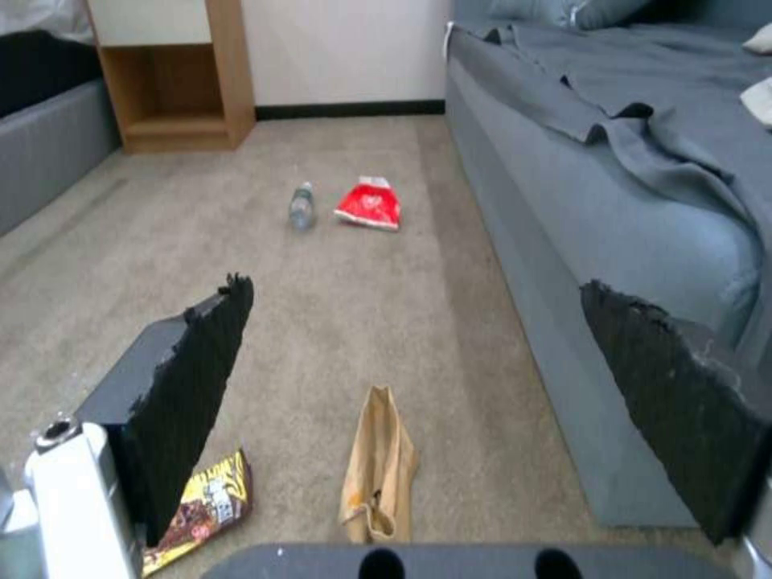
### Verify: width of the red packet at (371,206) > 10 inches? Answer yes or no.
no

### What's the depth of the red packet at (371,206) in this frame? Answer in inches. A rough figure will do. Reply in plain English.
I'd estimate 39 inches.

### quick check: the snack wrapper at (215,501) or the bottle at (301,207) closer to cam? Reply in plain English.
Looks like the snack wrapper.

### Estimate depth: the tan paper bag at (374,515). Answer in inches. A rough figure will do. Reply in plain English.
Approximately 16 inches.

